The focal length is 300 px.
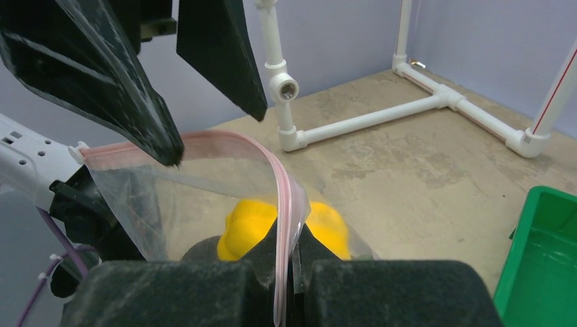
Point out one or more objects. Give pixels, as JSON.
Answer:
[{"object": "zipper", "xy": [282, 191]}]

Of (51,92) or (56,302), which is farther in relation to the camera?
(56,302)

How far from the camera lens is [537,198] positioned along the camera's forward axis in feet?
1.186

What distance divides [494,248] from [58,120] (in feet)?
2.524

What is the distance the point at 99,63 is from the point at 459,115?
0.649 meters

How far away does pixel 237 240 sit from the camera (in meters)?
0.182

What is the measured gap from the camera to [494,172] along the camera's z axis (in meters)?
0.480

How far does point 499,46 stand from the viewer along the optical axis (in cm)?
61.5

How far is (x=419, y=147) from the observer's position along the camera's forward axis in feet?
1.779

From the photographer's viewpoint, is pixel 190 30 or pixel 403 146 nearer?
pixel 190 30

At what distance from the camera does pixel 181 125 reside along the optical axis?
66.7 centimetres

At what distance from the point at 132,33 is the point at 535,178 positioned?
56.7 centimetres

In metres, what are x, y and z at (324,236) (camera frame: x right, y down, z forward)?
(0.019, 0.043, 0.186)

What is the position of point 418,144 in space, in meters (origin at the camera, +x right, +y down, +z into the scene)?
(0.232, -0.044, 0.552)

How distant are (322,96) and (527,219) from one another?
1.596 ft

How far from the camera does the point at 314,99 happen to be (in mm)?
709

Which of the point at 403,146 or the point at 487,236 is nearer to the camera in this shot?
the point at 487,236

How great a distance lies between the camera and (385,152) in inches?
21.28
